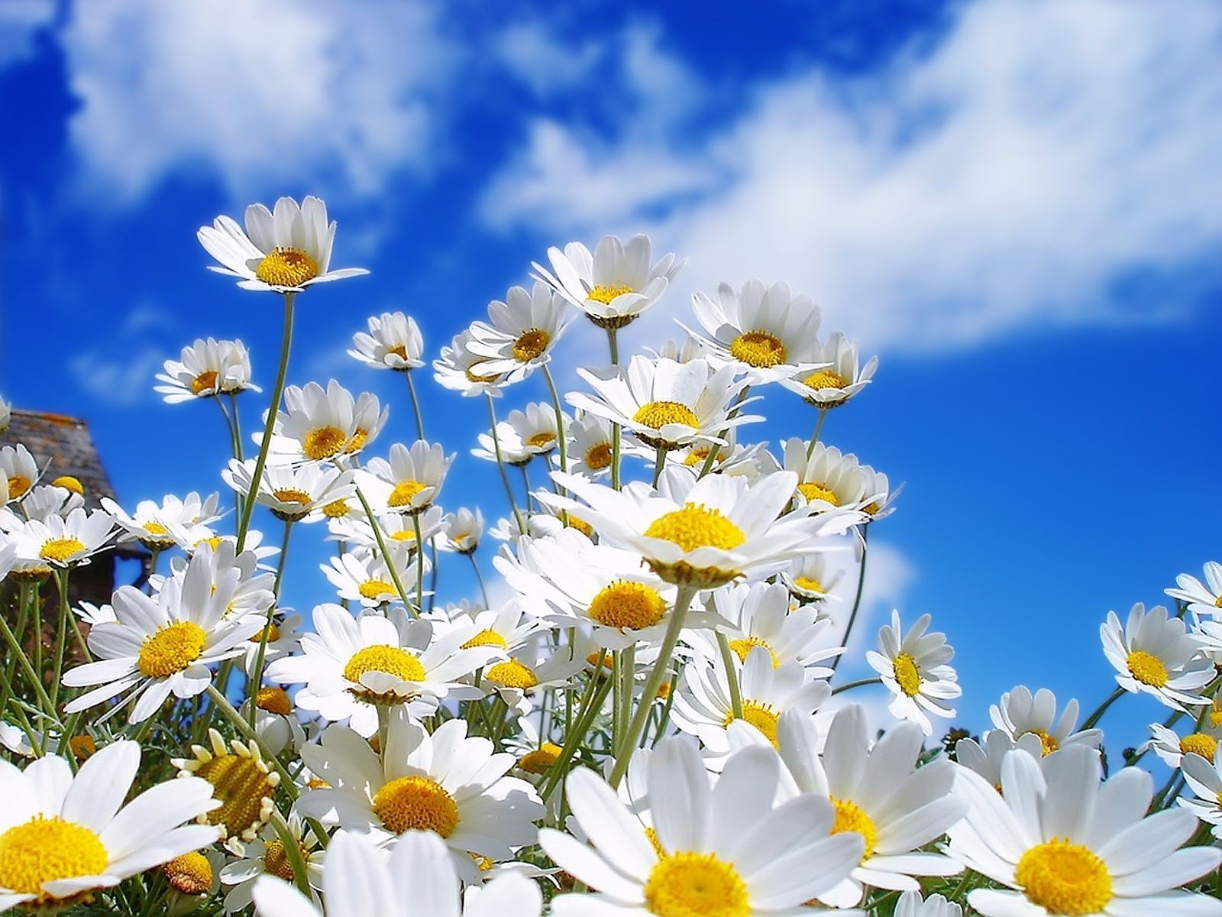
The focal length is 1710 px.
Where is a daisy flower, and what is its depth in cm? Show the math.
Pixel: (425, 789)
Opposite edges: (302, 757), (541, 813)
Span in pixels = √((541 - 302)² + (813 - 757)²) = 245 px
Real span ≈ 4.9 cm
Depth = focal length × real span / span in pixels = 1710 × 4.9 / 245 = 34.2 cm
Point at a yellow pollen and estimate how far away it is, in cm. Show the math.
Pixel: (696, 529)
Opposite edges: (649, 523), (745, 536)
Span in pixels = √((745 - 649)² + (536 - 523)²) = 97 px
Real span ≈ 1.8 cm
Depth = focal length × real span / span in pixels = 1710 × 1.8 / 97 = 31.7 cm
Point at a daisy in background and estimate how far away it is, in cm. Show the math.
Pixel: (666, 400)
Opposite edges: (566, 395), (761, 417)
Span in pixels = √((761 - 566)² + (417 - 395)²) = 196 px
Real span ≈ 4.6 cm
Depth = focal length × real span / span in pixels = 1710 × 4.6 / 196 = 40.1 cm
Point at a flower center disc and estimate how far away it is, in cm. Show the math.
Pixel: (415, 806)
Opposite edges: (374, 798), (457, 816)
Span in pixels = √((457 - 374)² + (816 - 798)²) = 85 px
Real span ≈ 1.7 cm
Depth = focal length × real span / span in pixels = 1710 × 1.7 / 85 = 34.2 cm
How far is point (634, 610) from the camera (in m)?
0.331
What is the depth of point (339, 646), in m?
0.369
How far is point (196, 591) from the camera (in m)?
0.369
